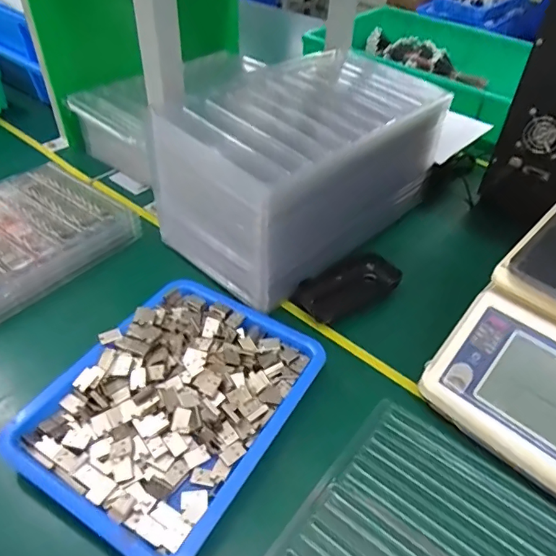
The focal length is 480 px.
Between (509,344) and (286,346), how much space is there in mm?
182

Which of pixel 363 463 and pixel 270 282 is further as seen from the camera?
pixel 270 282

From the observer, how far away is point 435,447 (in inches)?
15.17

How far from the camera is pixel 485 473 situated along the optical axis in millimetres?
371

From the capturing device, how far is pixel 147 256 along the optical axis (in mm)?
546

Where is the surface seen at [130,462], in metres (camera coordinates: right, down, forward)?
(-0.108, 0.135, 0.354)

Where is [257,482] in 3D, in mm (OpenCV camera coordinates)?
(-16, 156, 368)

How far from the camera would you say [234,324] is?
17.43 inches

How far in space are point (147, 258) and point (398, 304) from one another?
0.338 m

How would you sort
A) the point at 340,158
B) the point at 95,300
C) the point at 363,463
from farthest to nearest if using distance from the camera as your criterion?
the point at 95,300, the point at 340,158, the point at 363,463

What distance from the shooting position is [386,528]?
344 millimetres

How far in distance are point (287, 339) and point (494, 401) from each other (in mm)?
174

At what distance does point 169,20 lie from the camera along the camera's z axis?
0.469 m

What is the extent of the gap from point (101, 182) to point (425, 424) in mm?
503

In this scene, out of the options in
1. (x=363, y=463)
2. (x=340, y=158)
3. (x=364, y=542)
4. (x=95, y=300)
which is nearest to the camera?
(x=364, y=542)

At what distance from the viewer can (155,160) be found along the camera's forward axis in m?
0.482

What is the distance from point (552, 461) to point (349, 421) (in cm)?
14.9

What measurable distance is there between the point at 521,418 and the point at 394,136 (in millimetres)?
277

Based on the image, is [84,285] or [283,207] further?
[84,285]

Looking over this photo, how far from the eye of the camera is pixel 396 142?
0.483m

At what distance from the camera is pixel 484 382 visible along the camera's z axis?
0.381 meters

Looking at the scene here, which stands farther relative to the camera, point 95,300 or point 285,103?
point 285,103

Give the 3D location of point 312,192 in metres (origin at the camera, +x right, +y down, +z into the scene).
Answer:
(0.030, -0.075, 0.423)
